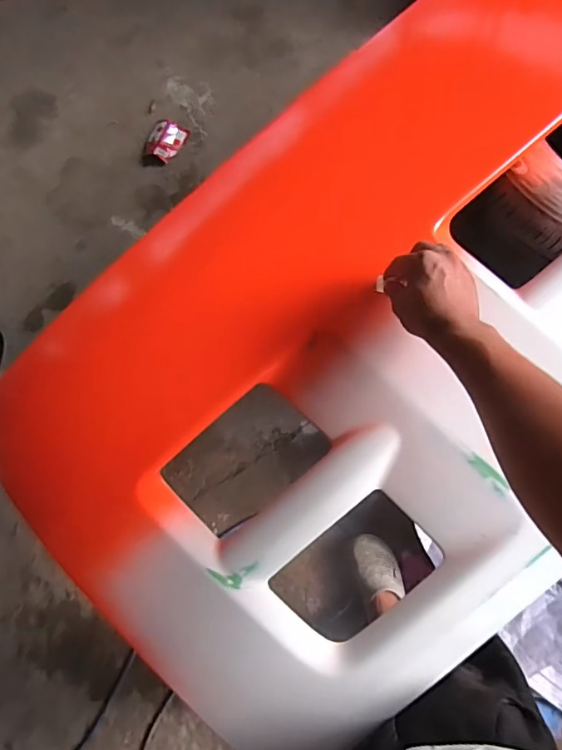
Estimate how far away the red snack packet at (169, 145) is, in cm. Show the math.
Opposite edges: (171, 120), (146, 163)
Actual span ~ 15.9 cm
Apparent span = sqrt((171 - 146)**2 + (163 - 120)**2) = 50 px
Focal length ~ 480 px
Distance = focal length * actual span / apparent span = 480 * 15.9 / 50 = 152.6 cm
